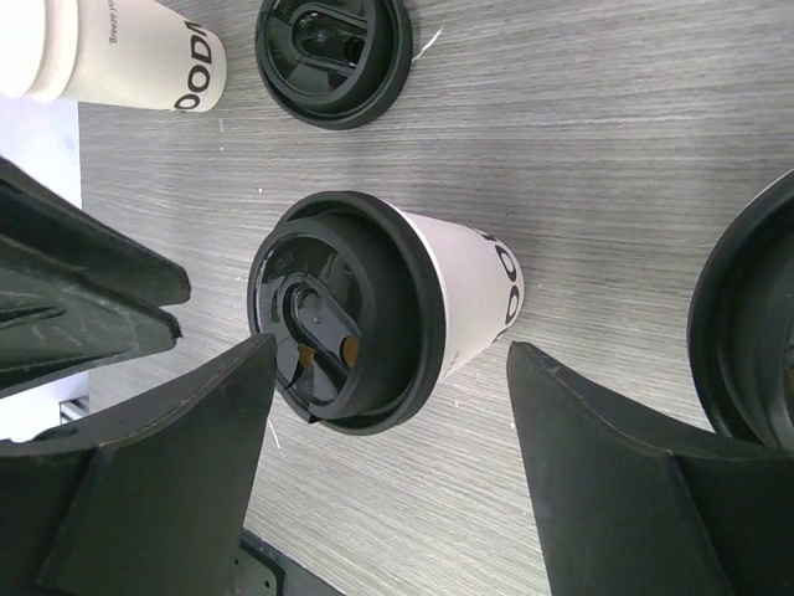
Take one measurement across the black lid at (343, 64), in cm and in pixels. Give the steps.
Real span ≈ 8.4 cm
Endpoints: (258, 64), (410, 64)
Apparent span = 410 − 258 = 152 px
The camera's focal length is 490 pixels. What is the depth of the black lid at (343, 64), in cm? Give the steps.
Distance = focal length × real span ÷ apparent span = 490 × 8.4 ÷ 152 = 27.1 cm
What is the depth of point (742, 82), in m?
0.193
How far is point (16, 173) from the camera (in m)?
0.176
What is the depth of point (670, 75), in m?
0.206
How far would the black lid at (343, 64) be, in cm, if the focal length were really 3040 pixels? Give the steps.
Distance = focal length × real span ÷ apparent span = 3040 × 8.4 ÷ 152 = 168.0 cm
